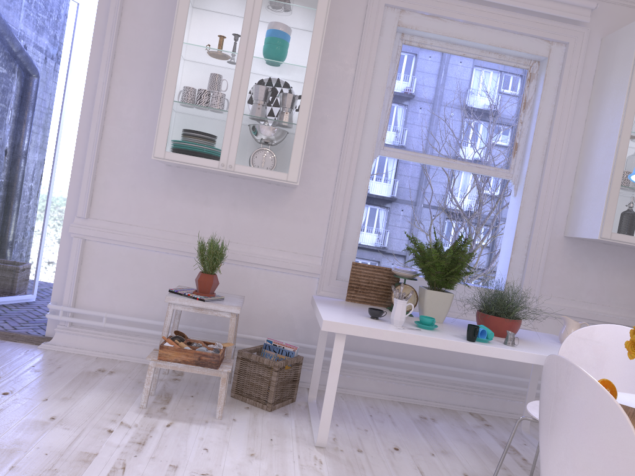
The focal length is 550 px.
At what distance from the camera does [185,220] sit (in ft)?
11.3

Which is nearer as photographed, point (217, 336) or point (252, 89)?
point (252, 89)

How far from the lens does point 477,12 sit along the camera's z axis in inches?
138

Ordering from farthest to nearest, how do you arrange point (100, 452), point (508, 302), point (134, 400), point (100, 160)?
point (100, 160)
point (508, 302)
point (134, 400)
point (100, 452)

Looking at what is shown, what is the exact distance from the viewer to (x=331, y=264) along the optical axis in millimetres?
3518

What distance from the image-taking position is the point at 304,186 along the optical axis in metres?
3.49

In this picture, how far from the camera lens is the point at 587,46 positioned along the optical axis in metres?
3.58

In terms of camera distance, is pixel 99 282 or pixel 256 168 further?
pixel 99 282

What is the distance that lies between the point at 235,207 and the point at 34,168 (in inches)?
71.6

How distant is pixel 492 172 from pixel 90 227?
103 inches

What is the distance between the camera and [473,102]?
3.69m

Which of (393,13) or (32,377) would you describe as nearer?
(32,377)

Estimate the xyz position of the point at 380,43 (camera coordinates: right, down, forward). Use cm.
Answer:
(40, -124, 351)

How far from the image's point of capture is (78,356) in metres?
3.31

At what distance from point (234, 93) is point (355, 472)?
6.65ft

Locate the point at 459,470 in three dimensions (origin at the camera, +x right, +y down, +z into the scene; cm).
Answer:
(68, 111, 264)

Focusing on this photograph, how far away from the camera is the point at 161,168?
134 inches

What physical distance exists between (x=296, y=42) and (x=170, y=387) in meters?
2.04

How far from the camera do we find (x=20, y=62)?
391 centimetres

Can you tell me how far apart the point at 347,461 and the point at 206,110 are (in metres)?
1.95

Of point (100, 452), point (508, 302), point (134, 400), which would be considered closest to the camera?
point (100, 452)

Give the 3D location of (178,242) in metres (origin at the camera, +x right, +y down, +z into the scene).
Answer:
(-0.87, 0.03, 3.42)

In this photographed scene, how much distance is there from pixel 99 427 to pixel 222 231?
1.41 meters
